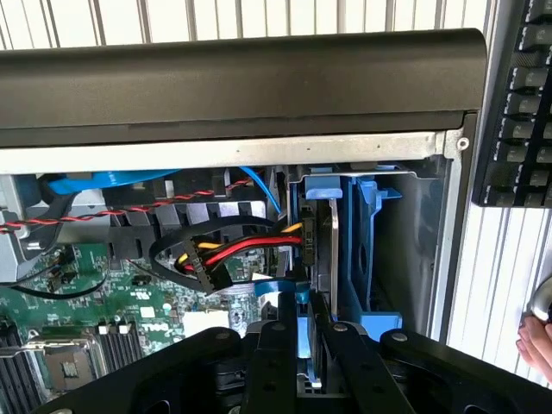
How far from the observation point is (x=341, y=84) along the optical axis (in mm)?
128

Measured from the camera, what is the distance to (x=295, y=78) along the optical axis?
0.128m

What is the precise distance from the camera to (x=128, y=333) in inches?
13.06

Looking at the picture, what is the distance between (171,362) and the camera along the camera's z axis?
86 mm

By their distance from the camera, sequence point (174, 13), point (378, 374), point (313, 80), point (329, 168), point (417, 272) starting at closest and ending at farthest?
1. point (378, 374)
2. point (313, 80)
3. point (329, 168)
4. point (417, 272)
5. point (174, 13)

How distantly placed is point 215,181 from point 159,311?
7.81 inches

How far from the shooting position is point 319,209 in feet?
0.542

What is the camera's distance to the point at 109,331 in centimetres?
33.0

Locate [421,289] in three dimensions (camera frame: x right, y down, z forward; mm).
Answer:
(79, 43, 182)

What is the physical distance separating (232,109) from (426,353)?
0.105m

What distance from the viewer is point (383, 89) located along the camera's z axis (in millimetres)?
128

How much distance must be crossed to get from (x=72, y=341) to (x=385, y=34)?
0.388 metres

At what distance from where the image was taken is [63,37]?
28.2 cm

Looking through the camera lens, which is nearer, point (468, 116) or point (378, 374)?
point (378, 374)

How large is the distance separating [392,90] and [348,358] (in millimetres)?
97

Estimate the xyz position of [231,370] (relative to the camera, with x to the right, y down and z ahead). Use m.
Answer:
(-0.012, 0.045, 0.095)

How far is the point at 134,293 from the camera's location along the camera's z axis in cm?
33.3

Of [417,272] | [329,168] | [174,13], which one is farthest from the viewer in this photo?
[174,13]

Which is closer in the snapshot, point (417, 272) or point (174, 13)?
point (417, 272)

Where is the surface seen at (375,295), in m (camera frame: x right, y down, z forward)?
(0.075, 0.064, 0.254)

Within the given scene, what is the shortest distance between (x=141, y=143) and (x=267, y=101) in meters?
0.055

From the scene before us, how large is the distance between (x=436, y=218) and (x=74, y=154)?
0.162 meters
